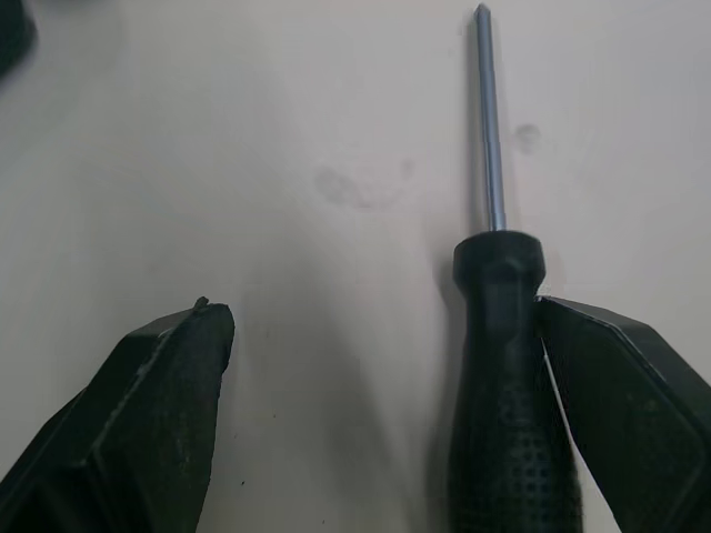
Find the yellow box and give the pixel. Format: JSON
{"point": null}
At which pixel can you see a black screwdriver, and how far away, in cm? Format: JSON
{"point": [511, 378], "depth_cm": 9}
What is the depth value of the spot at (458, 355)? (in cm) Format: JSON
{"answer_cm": 10}
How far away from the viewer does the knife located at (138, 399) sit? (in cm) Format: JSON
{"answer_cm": null}
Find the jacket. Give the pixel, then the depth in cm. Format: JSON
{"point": null, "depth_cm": null}
